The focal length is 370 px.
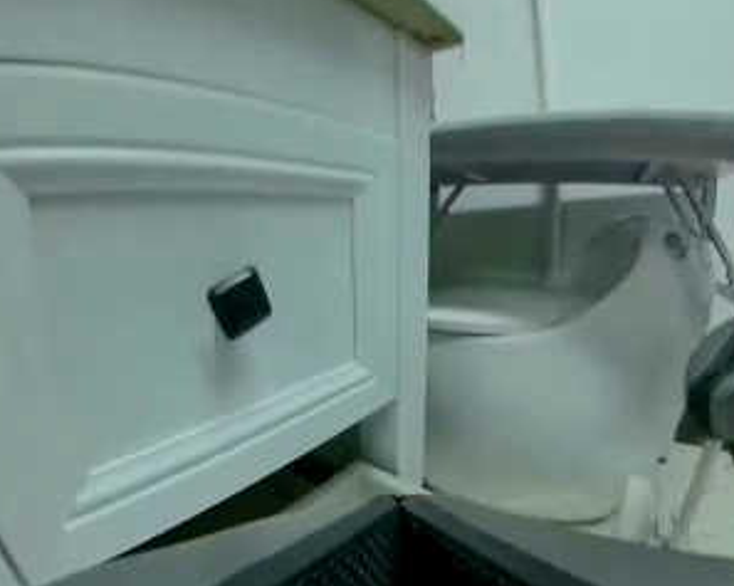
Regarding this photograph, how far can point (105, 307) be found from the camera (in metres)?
0.144

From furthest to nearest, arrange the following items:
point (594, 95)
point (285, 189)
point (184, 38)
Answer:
point (594, 95) > point (285, 189) > point (184, 38)

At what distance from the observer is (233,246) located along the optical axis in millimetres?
192

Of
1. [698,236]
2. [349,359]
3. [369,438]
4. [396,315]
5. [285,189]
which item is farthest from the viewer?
[698,236]

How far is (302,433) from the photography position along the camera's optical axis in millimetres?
237

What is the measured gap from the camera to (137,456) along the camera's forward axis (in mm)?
159

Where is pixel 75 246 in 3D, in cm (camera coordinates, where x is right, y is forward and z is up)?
(-11.9, 13.1, 2.0)

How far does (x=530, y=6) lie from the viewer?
949 millimetres

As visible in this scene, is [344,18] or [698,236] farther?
[698,236]

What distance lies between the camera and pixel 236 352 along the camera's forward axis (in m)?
0.202

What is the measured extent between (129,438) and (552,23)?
4.462 ft

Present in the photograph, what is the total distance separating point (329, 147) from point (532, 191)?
0.961m

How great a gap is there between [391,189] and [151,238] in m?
0.185

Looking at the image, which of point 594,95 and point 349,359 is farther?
point 594,95

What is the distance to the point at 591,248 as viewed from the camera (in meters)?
0.773

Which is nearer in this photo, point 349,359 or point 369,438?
point 349,359

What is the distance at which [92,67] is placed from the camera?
124 millimetres

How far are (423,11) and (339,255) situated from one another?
204mm

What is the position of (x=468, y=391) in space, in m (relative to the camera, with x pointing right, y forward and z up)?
(0.176, 0.622, -0.172)

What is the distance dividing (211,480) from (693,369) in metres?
0.248

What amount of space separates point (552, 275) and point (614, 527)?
2.200 ft

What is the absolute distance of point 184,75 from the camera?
0.156m

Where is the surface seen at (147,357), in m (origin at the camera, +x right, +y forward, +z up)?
(-0.104, 0.162, -0.030)
